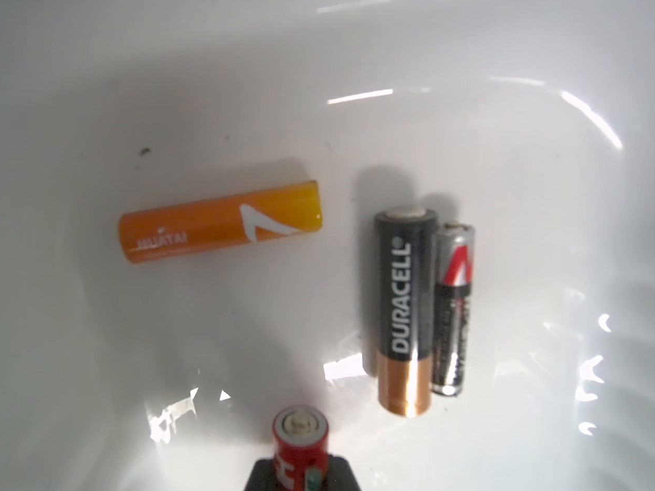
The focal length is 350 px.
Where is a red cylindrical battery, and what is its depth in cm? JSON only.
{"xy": [298, 425], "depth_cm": 8.5}
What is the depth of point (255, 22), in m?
0.066
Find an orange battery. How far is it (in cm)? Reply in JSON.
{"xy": [267, 214], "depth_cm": 7.7}
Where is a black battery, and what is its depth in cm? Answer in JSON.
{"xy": [455, 236], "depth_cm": 8.0}
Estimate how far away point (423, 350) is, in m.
0.085
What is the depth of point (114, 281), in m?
0.084
